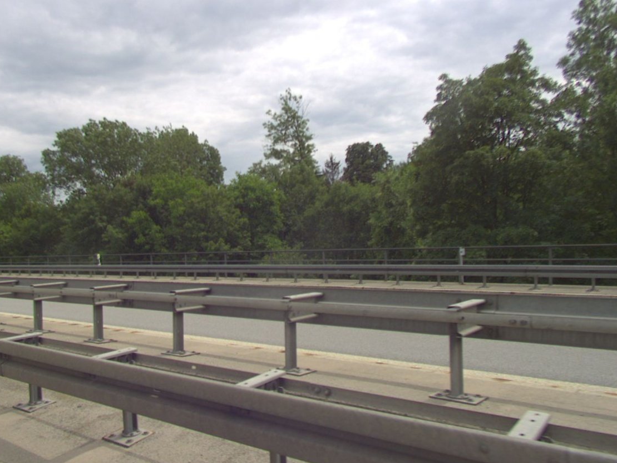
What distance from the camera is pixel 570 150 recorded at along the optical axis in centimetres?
2650

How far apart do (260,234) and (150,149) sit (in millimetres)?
22430

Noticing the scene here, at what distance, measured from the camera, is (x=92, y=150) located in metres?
58.2

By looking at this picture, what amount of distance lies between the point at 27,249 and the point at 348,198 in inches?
1559

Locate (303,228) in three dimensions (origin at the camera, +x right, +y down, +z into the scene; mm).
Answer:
(-521, -174, 45986)

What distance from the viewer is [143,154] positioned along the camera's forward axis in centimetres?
5942

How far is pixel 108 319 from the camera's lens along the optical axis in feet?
29.5

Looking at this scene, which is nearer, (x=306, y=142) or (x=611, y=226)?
(x=611, y=226)

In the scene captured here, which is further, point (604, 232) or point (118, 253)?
point (118, 253)

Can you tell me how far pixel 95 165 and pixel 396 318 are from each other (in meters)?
69.9

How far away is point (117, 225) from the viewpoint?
47.7 metres

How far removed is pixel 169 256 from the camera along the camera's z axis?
4264cm

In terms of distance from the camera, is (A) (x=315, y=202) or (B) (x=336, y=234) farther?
(A) (x=315, y=202)

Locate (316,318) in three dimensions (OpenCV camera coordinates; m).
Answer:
(0.06, 0.72, 4.78)

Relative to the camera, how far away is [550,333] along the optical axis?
3806 millimetres

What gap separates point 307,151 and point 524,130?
4295cm

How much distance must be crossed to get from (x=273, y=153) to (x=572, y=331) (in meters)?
70.1

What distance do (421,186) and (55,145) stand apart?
46.1 m

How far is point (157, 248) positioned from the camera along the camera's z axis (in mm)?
48571

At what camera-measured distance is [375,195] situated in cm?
4208

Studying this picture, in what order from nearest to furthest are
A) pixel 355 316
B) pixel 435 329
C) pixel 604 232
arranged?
pixel 435 329, pixel 355 316, pixel 604 232

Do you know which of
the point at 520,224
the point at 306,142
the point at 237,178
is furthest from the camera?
the point at 306,142

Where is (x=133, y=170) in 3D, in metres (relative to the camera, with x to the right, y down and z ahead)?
(-19.61, -6.78, 60.57)
